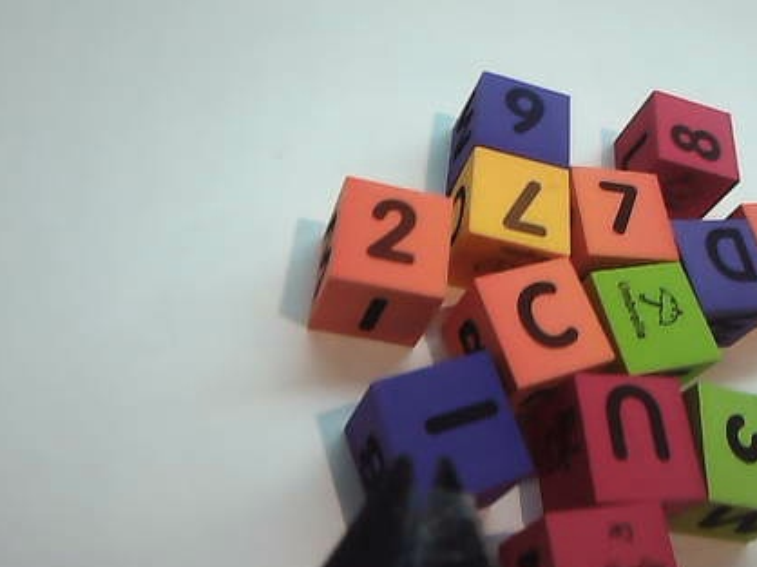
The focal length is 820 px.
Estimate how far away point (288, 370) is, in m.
0.353
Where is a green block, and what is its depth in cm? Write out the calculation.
Position in the image: (748, 439)
Edges: (739, 540), (755, 395)
Size in pixels = sqrt((755 - 739)**2 + (540 - 395)**2) = 146 px
Physical size ~ 6.5 cm
Distance from the camera = focal length * physical size / size in pixels = 820 * 6.5 / 146 = 36.5 cm
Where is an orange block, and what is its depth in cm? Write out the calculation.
Position in the image: (383, 269)
Edges: (371, 337), (398, 189)
Size in pixels = sqrt((398 - 371)**2 + (337 - 189)**2) = 150 px
Physical size ~ 6.7 cm
Distance from the camera = focal length * physical size / size in pixels = 820 * 6.7 / 150 = 36.6 cm
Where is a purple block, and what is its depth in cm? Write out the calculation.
Position in the image: (446, 408)
Edges: (360, 470), (512, 411)
Size in pixels = sqrt((512 - 360)**2 + (470 - 411)**2) = 163 px
Physical size ~ 6.5 cm
Distance from the camera = focal length * physical size / size in pixels = 820 * 6.5 / 163 = 32.7 cm
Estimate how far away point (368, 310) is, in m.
0.351
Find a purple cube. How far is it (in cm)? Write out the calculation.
Position in the image: (721, 254)
Edges: (706, 221), (751, 326)
Size in pixels = sqrt((751 - 706)**2 + (326 - 221)**2) = 114 px
Physical size ~ 5.6 cm
Distance from the camera = focal length * physical size / size in pixels = 820 * 5.6 / 114 = 40.3 cm
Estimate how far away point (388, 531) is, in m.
0.083
